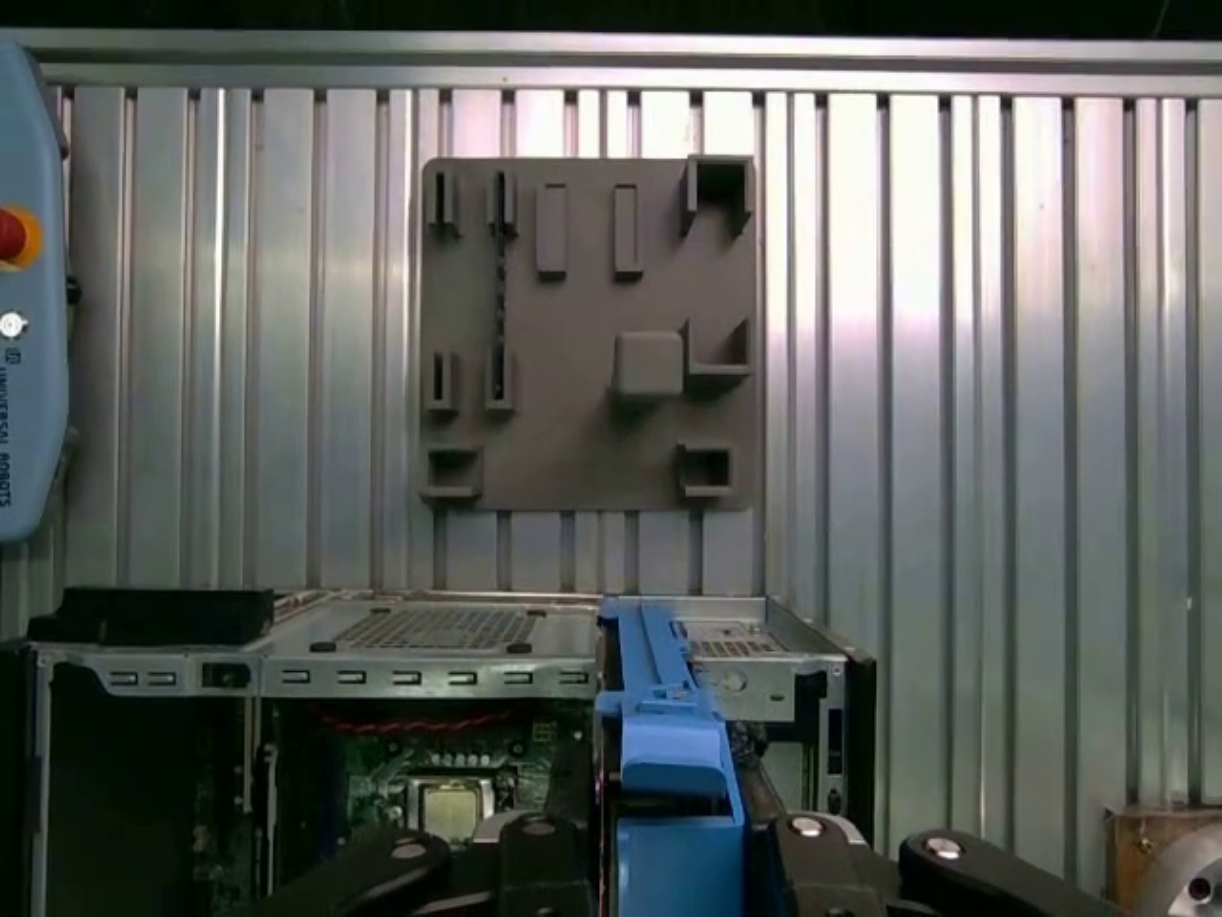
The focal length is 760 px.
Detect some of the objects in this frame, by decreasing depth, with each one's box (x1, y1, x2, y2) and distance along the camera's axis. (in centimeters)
- gray plastic fixture board: [420, 157, 760, 510]; 46.2 cm
- brown metal block: [1107, 808, 1222, 911]; 46.2 cm
- black plastic part: [613, 183, 643, 283]; 45.7 cm
- black plastic part: [535, 183, 569, 281]; 45.6 cm
- black plastic part: [680, 155, 756, 237]; 45.3 cm
- black plastic part: [424, 168, 462, 237]; 44.9 cm
- black plastic part: [485, 348, 519, 418]; 44.9 cm
- black plastic part: [676, 443, 735, 502]; 44.6 cm
- black plastic part: [422, 445, 483, 504]; 44.4 cm
- black plastic part: [424, 352, 462, 420]; 44.0 cm
- black plastic part: [680, 319, 752, 397]; 42.7 cm
- black plastic part: [611, 332, 684, 407]; 32.7 cm
- black plastic part: [27, 586, 275, 648]; 32.0 cm
- black plastic part: [840, 644, 876, 842]; 30.2 cm

